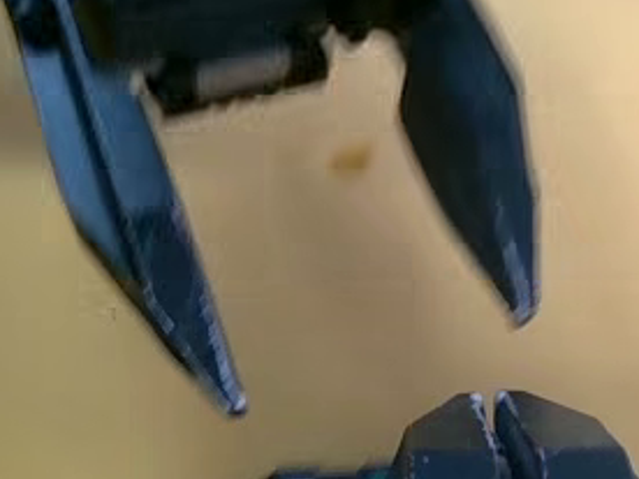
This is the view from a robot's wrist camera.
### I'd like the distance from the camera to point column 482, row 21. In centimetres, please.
16.7

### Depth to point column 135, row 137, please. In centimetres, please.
14.7

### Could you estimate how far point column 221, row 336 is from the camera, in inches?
5.3

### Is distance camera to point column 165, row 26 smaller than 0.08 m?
no

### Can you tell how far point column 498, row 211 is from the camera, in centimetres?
15.1

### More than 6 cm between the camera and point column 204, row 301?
yes

